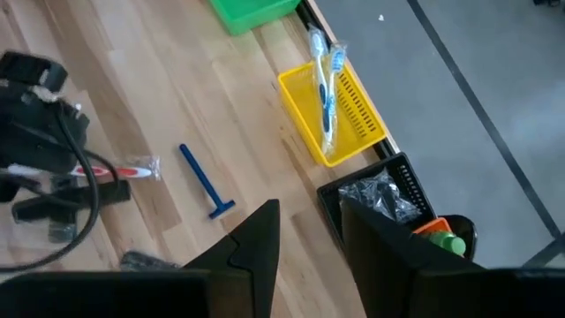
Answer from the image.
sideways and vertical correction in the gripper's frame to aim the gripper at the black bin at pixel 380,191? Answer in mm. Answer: Aligning the claw with the black bin at pixel 380,191 in the gripper frame takes 125 mm right and 135 mm down.
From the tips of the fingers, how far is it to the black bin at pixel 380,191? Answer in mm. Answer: The straight-line distance between the gripper tips and the black bin at pixel 380,191 is 335 mm.
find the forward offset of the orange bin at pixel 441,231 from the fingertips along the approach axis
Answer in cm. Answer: Along where the gripper points, the separation between its tips and the orange bin at pixel 441,231 is 23.7 cm.
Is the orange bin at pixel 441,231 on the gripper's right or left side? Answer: To reach the orange bin at pixel 441,231, the hand has to go right.
